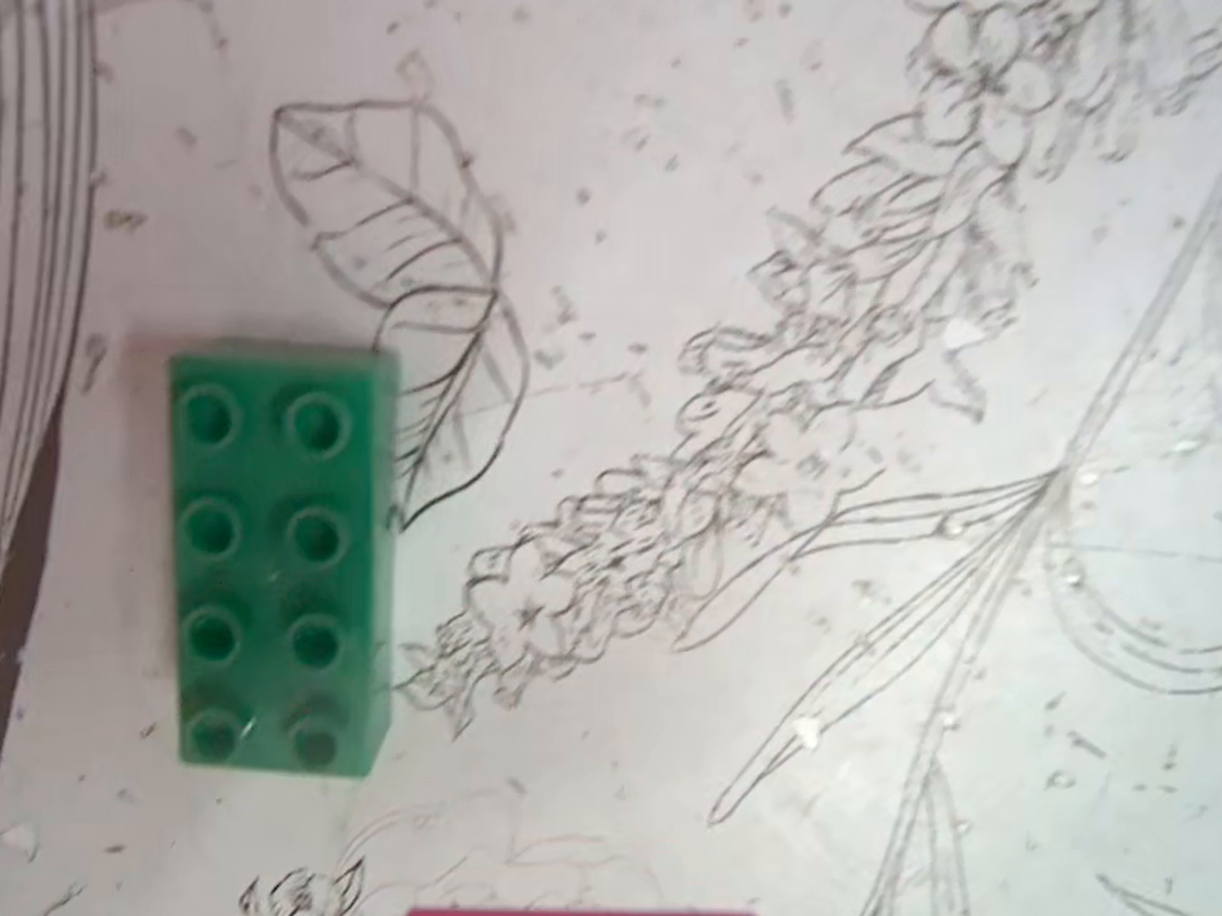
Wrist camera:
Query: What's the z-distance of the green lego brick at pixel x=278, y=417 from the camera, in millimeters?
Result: About 156 mm.
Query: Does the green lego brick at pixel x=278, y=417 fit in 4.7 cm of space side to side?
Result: Yes.
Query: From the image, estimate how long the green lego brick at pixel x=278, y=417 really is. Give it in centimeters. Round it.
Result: About 6 cm.
